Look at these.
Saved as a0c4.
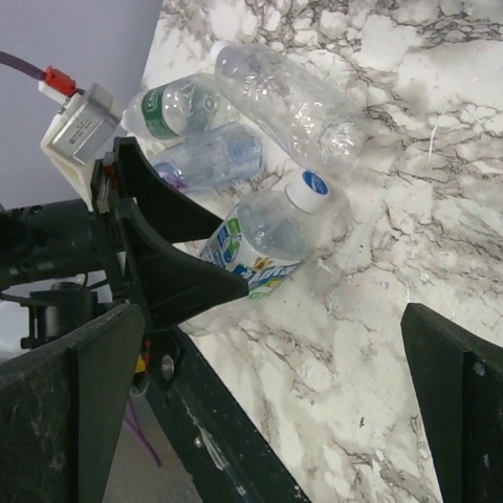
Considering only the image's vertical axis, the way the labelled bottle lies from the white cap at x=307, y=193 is up.
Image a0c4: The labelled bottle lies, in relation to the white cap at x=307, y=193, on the left side of it in the image.
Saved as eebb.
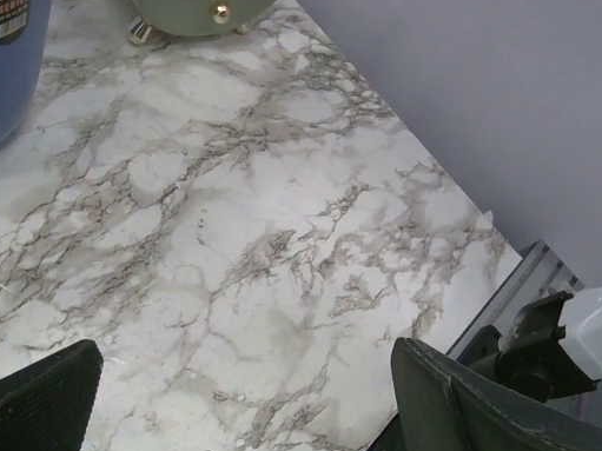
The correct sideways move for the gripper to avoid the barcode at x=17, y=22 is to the right.
